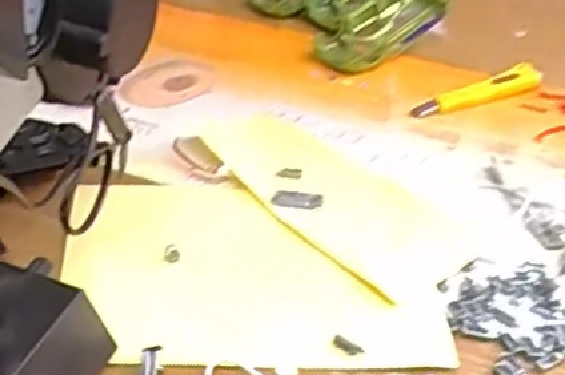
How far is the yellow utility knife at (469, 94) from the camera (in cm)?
64.0
